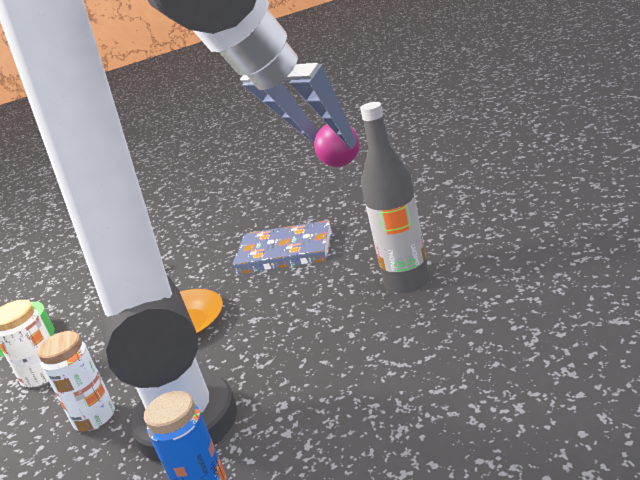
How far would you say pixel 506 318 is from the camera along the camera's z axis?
39.86 inches

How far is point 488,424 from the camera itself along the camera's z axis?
843 mm

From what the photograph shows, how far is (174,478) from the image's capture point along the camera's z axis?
79.6 cm

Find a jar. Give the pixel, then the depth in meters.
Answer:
[76,381], 0.964 meters

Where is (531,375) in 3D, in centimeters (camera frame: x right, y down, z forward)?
(26.8, 17.1, 89.9)

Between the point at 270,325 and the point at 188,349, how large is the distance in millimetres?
288

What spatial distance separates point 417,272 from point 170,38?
8.720 ft

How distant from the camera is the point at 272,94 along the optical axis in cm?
85.3

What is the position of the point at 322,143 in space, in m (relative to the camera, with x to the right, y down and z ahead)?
(0.003, -0.119, 0.873)

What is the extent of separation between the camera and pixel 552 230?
1.19 meters

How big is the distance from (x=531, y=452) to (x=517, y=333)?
218mm

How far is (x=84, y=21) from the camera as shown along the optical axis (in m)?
0.72

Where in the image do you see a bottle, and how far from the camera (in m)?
(392, 209), 1.060 m

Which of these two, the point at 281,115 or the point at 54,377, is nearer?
the point at 281,115

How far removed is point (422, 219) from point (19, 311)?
2.338 ft

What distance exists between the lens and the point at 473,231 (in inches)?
49.19

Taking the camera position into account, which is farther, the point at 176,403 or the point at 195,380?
the point at 195,380

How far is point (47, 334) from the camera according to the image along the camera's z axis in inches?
44.67

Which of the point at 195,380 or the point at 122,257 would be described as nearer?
the point at 122,257
